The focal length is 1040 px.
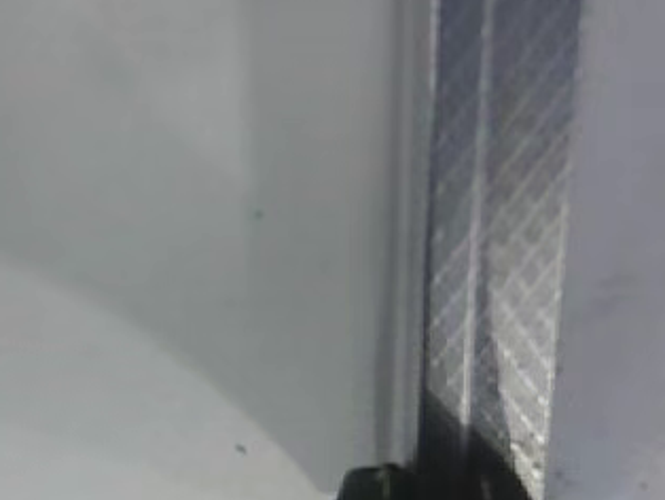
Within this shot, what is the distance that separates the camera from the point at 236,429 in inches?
4.41

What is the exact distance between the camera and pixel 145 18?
96 mm

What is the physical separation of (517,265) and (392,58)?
2.5cm

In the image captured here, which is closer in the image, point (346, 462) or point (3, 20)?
point (3, 20)

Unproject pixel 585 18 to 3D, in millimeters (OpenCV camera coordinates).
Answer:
(25, -23, 101)

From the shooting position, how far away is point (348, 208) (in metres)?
0.107

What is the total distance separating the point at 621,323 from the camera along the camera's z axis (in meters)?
0.113

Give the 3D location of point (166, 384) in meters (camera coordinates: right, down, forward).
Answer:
(-0.017, 0.014, 0.109)

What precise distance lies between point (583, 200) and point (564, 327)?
0.048 ft

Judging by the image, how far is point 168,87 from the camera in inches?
3.87

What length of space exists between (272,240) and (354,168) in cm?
1.1

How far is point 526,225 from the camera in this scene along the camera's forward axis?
10.7cm

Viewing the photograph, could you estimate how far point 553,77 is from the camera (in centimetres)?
10.2

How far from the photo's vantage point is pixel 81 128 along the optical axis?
9.8 centimetres

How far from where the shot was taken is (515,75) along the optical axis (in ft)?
0.333

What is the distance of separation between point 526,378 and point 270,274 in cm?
3.0

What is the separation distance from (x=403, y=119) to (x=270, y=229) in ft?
0.057

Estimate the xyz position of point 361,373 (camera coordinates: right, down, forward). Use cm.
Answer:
(0.3, 1.4, 11.4)
